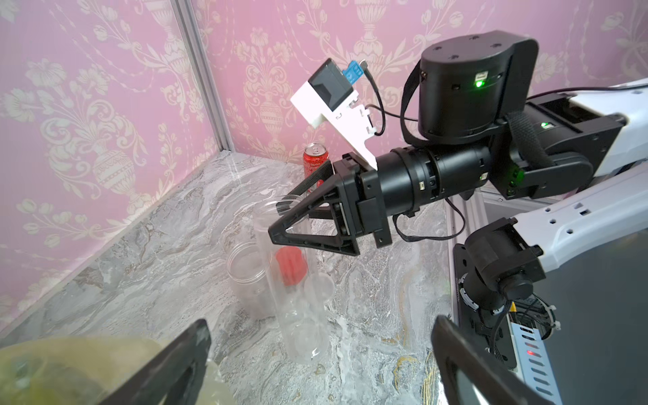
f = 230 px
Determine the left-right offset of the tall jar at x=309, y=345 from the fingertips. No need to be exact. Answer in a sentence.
With respect to the gripper tips, the lateral displacement of the tall jar at x=309, y=345 is 2cm to the left.
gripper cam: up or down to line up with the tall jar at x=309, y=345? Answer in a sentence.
To line up on the tall jar at x=309, y=345, the camera view shows the gripper should go down.
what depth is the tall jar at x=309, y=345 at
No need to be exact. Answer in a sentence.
The picture puts the tall jar at x=309, y=345 at a depth of 36cm.
